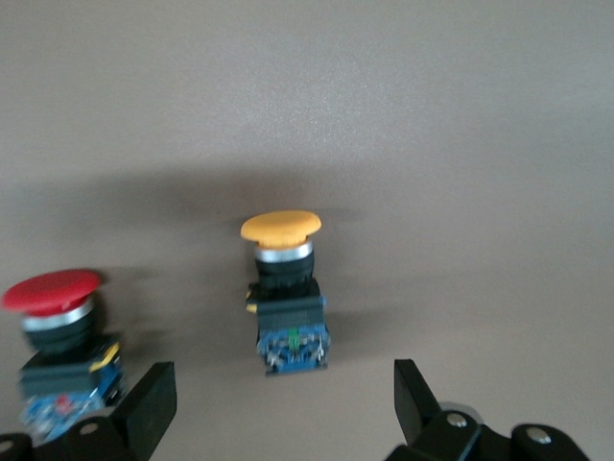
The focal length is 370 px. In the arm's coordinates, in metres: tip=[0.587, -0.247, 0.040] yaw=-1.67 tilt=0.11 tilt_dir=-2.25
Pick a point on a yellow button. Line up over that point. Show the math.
Yellow button: at (284, 287)
Spot straight below the gripper: (283, 341)
Offset right in the picture ≈ 0.001 m
Offset up in the picture ≈ 0.027 m
Picture right, in the arm's axes = (cos(yaw), sin(yaw)) = (cos(-1.67), sin(-1.67)) = (-0.099, -0.995)
Picture up, in the arm's axes = (-sin(yaw), cos(yaw)) = (0.995, -0.099)
Move = offset right × picture right + offset up × picture up = 0.001 × (-0.099, -0.995) + 0.027 × (0.995, -0.099) = (0.027, -0.004) m
New position = tip + move = (0.587, -0.247) + (0.027, -0.004) = (0.614, -0.251) m
Distance to move = √(0.027² + (-0.004)²) = 0.027 m
Lined up before moving (within 0.02 m)? 0.027 ≥ 0.02, so no
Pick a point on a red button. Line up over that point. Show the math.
Red button: at (59, 340)
Spot straight below the gripper: (283, 341)
Offset right in the picture ≈ -0.107 m
Offset up in the picture ≈ 0.007 m
Picture right, in the arm's axes = (cos(yaw), sin(yaw)) = (cos(-1.67), sin(-1.67)) = (-0.099, -0.995)
Picture up, in the arm's axes = (-sin(yaw), cos(yaw)) = (0.995, -0.099)
Move = offset right × picture right + offset up × picture up = -0.107 × (-0.099, -0.995) + 0.007 × (0.995, -0.099) = (0.018, 0.106) m
New position = tip + move = (0.587, -0.247) + (0.018, 0.106) = (0.605, -0.141) m
Distance to move = √(0.018² + 0.106²) = 0.108 m
Lined up before moving (within 0.02 m)? 0.108 ≥ 0.02, so no
